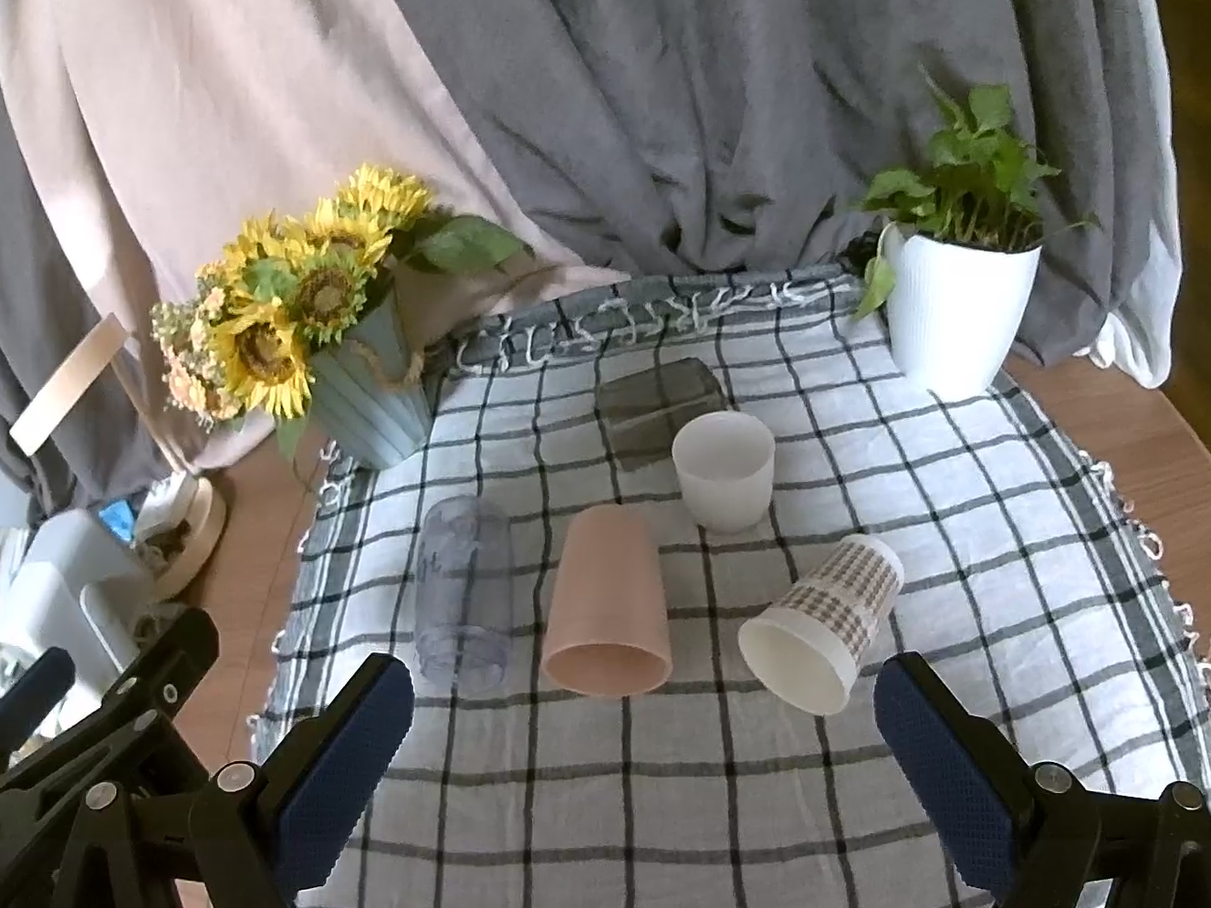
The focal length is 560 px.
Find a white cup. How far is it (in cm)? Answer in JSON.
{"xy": [721, 469], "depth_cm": 35.9}
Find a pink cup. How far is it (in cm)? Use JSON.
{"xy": [607, 609], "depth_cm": 30.2}
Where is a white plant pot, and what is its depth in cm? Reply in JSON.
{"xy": [954, 317], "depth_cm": 38.2}
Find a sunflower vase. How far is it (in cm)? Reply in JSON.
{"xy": [359, 380], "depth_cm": 43.8}
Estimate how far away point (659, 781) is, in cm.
29.3
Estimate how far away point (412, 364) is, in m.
0.480
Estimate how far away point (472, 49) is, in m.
0.351
